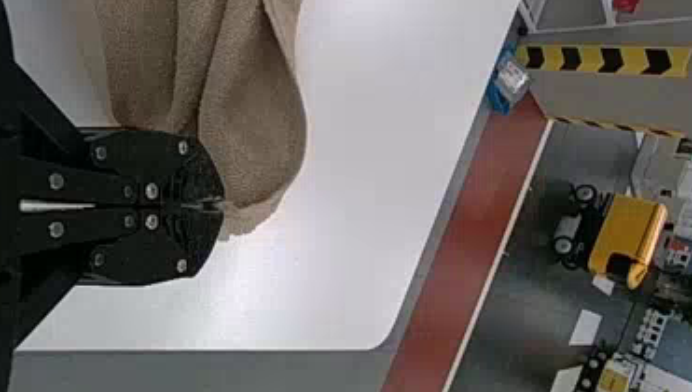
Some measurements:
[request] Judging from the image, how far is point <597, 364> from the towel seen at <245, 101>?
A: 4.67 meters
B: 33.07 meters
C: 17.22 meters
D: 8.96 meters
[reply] D: 8.96 meters
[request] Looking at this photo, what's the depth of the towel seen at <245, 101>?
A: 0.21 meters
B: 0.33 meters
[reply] B: 0.33 meters
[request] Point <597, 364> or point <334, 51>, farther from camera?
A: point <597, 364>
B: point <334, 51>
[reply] A: point <597, 364>
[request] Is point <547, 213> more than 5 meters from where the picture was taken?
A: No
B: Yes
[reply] A: No
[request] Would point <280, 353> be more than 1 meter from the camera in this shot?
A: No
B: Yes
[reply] B: Yes
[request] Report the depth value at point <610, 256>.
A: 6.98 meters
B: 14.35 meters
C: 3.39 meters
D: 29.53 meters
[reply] C: 3.39 meters
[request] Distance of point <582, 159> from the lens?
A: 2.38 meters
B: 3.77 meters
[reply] B: 3.77 meters
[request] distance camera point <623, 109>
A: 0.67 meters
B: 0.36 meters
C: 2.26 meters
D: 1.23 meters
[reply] C: 2.26 meters
